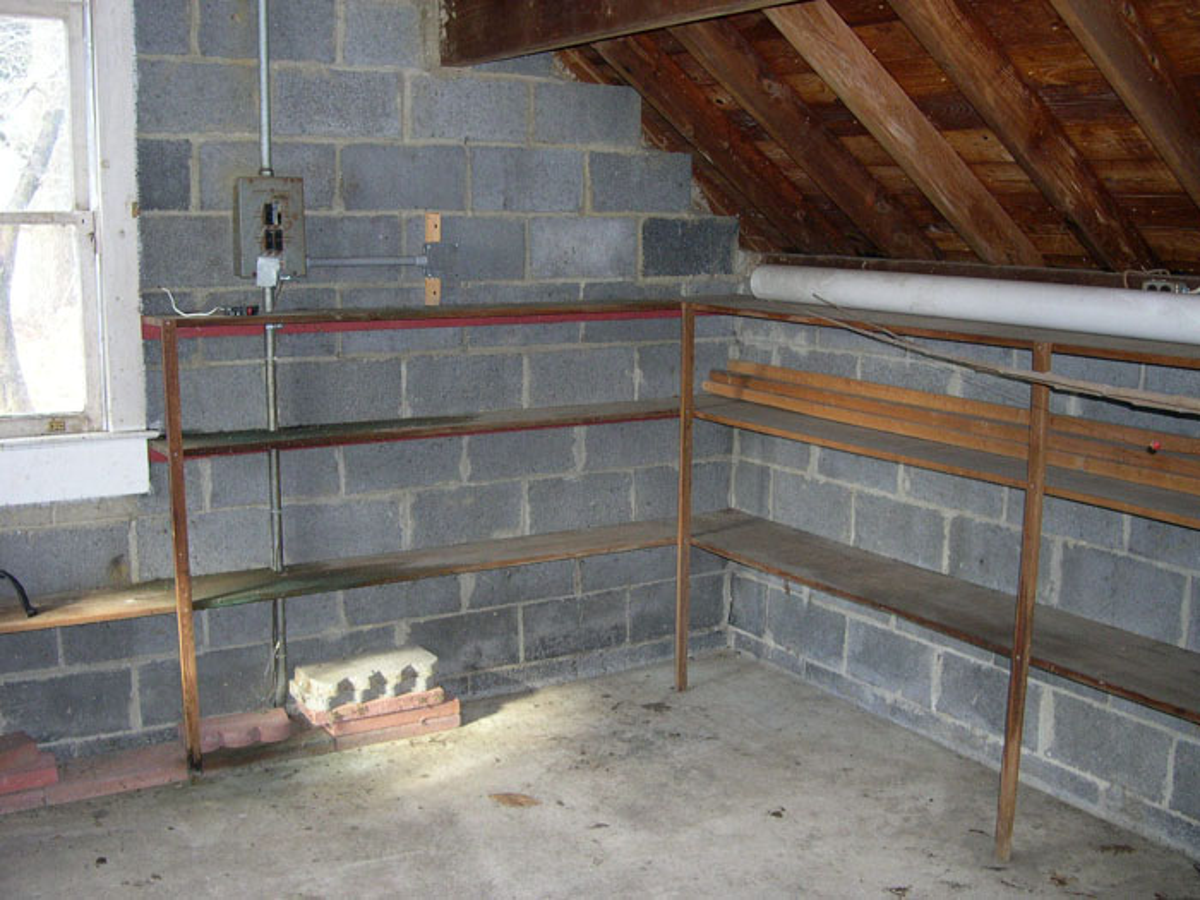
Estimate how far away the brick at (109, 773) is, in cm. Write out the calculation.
Edge pixels: (48, 791), (187, 765)
True size ~ 36.7 cm
Size in pixels = sqrt((187 - 48)**2 + (791 - 765)**2) = 141 px
Focal length ~ 1320 px
Depth = focal length * true size / size in pixels = 1320 * 36.7 / 141 = 343.6 cm
